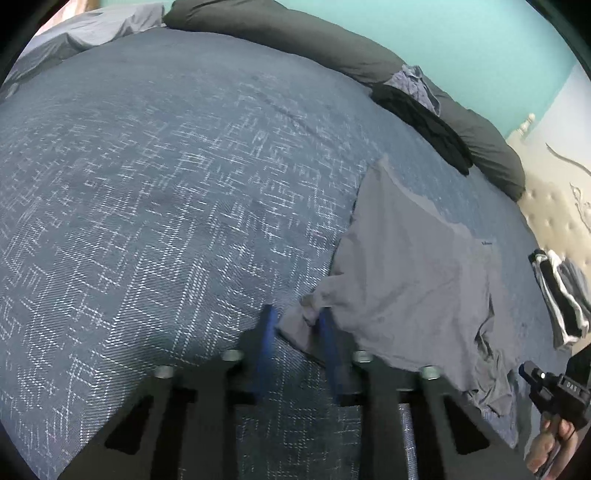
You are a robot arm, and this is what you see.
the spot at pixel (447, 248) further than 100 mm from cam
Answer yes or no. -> yes
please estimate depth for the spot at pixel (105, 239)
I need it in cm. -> 9 cm
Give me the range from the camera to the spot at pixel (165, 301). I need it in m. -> 0.09 m
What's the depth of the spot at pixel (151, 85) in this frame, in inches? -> 7 in
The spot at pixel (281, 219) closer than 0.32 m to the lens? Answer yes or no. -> yes
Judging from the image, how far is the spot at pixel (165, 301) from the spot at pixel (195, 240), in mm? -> 37 mm
